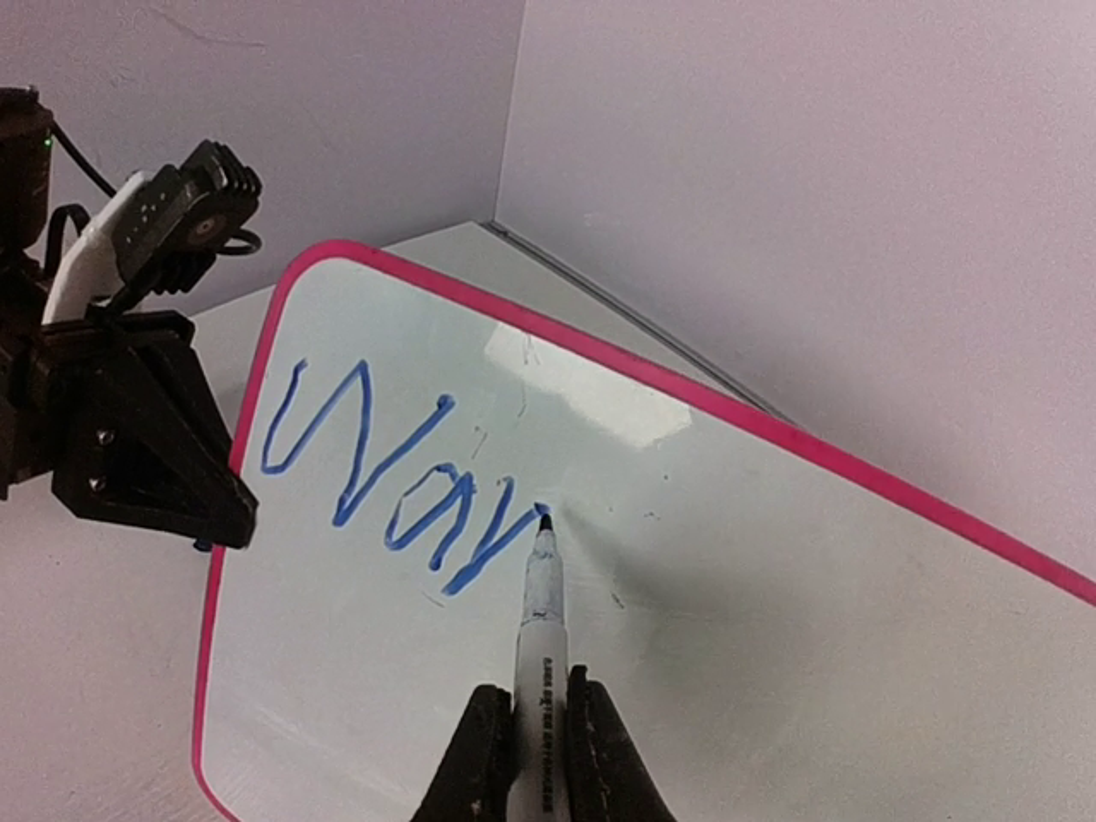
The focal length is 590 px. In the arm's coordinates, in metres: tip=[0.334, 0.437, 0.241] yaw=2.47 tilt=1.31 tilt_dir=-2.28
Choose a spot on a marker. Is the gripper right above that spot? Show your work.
Marker: pixel (538, 792)
Going straight down, the gripper lands at: (548, 705)
Gap right in the picture ≈ -0.004 m
Gap up in the picture ≈ -0.019 m
Picture right, in the arm's axes = (cos(yaw), sin(yaw)) = (cos(2.47), sin(2.47)) = (-0.783, 0.622)
Picture up, in the arm's axes = (-sin(yaw), cos(yaw)) = (-0.622, -0.783)
Move = gap right * picture right + gap up * picture up = -0.004 * (-0.783, 0.622) + (-0.019) * (-0.622, -0.783) = (0.015, 0.012) m
Goal = tip + move = (0.334, 0.437) + (0.015, 0.012) = (0.349, 0.449) m
Distance to move = sqrt(0.015^2 + 0.012^2) = 0.019 m
Lined up (within 0.02 m)? 0.019 < 0.02, so yes
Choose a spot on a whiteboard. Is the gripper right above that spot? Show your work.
Whiteboard: pixel (805, 637)
Going straight down, the gripper lands at: (548, 705)
Gap right in the picture ≈ 0.071 m
Gap up in the picture ≈ 0.026 m
Picture right, in the arm's axes = (cos(yaw), sin(yaw)) = (cos(2.47), sin(2.47)) = (-0.783, 0.622)
Picture up, in the arm's axes = (-sin(yaw), cos(yaw)) = (-0.622, -0.783)
Move = gap right * picture right + gap up * picture up = 0.071 * (-0.783, 0.622) + 0.026 * (-0.622, -0.783) = (-0.072, 0.024) m
Goal = tip + move = (0.334, 0.437) + (-0.072, 0.024) = (0.262, 0.461) m
Distance to move = sqrt((-0.072)^2 + 0.024^2) = 0.076 m
Lined up (within 0.02 m)? 0.076 >= 0.02, so no
